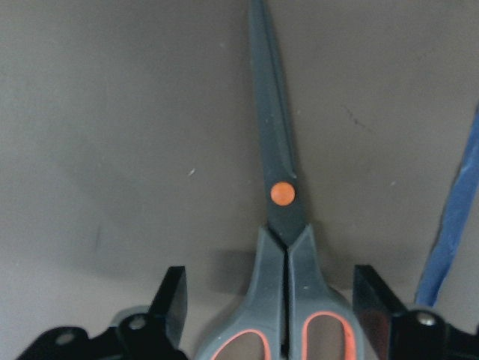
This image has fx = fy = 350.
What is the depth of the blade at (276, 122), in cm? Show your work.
Physical span ≈ 1.3 cm
Endpoints: (258, 124), (289, 121)
Apparent span = √((289 - 258)² + (124 - 121)²) = 31 px
Distance = focal length × physical span / apparent span = 350 × 1.3 / 31 = 14.7 cm
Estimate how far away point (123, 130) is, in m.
0.156
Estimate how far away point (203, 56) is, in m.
0.149
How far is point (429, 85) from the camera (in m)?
0.145
